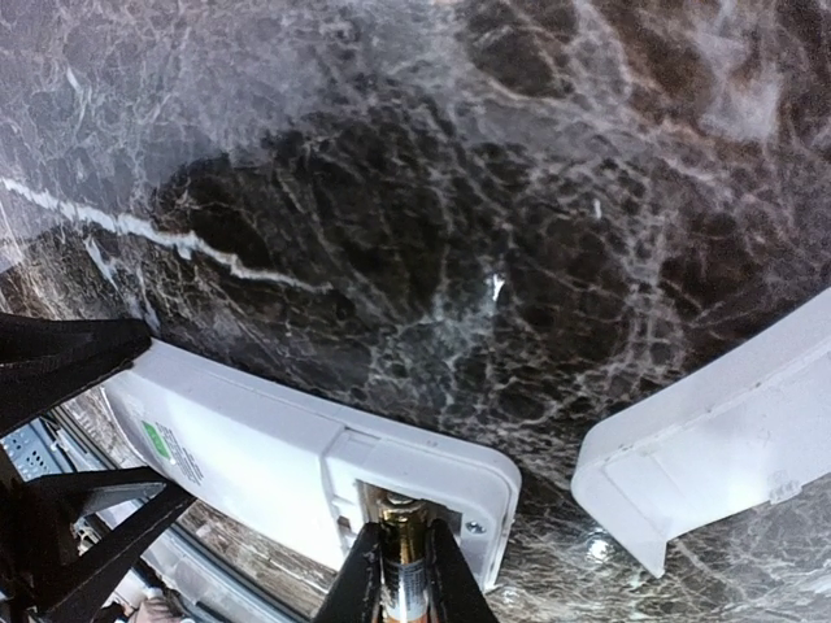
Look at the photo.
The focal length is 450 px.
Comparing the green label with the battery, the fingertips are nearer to the battery.
